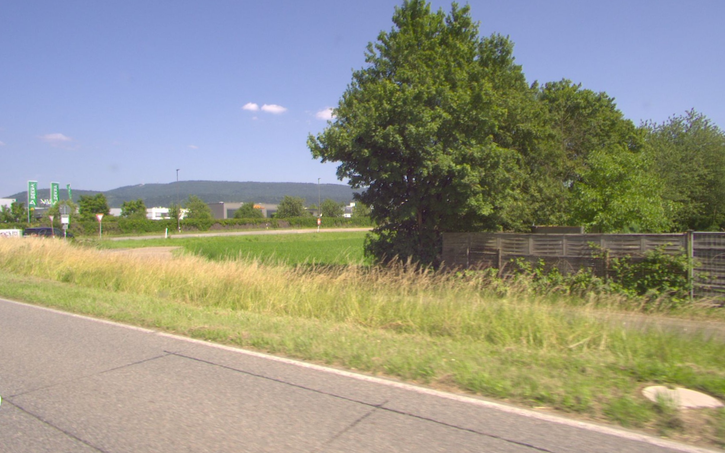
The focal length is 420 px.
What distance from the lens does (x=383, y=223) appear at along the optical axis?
50.8 feet

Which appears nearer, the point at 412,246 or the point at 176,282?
the point at 176,282

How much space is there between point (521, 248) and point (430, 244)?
309 centimetres

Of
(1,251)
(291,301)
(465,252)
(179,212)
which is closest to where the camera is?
(291,301)

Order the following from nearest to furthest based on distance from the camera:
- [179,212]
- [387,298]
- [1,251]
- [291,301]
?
1. [387,298]
2. [291,301]
3. [1,251]
4. [179,212]

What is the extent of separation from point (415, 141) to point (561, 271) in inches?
235

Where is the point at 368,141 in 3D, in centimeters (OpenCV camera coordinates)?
(18, -229, 1200)

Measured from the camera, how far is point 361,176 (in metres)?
13.0

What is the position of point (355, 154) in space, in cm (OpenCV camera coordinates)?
(-20, -194, 1183)

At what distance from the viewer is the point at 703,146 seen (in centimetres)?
4099

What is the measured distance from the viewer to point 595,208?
58.5 feet

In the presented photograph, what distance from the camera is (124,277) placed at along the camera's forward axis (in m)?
12.0

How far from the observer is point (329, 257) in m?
26.1

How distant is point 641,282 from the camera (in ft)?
37.2

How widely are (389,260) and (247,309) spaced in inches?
304

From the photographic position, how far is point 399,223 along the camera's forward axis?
1596 centimetres

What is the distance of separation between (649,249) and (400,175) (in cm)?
712

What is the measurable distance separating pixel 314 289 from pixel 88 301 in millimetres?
4804

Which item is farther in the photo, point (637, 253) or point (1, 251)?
point (1, 251)

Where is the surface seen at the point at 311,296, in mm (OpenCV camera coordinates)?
(-979, 1315, 8290)

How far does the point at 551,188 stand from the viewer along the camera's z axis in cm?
1992

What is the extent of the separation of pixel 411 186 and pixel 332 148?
123 inches

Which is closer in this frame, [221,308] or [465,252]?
[221,308]
